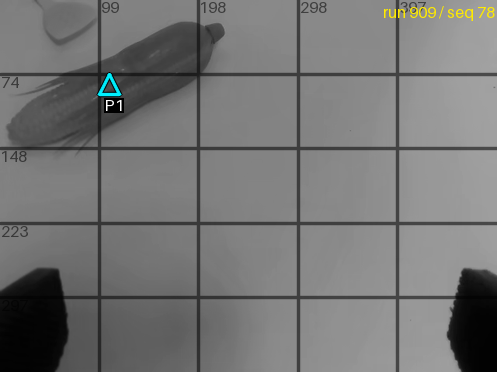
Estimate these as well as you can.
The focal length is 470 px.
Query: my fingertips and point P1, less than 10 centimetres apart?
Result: No.
